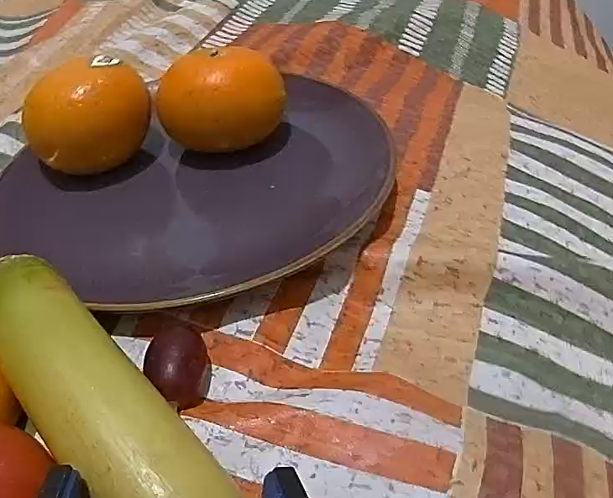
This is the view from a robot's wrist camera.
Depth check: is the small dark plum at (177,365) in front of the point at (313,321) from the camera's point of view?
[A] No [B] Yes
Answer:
B
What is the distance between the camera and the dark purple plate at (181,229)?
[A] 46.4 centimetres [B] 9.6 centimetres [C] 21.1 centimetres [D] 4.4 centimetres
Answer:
C
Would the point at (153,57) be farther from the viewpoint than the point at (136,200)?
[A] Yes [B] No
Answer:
A
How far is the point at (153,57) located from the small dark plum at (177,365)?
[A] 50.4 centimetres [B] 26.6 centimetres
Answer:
B
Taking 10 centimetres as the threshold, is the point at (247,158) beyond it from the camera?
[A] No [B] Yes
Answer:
B
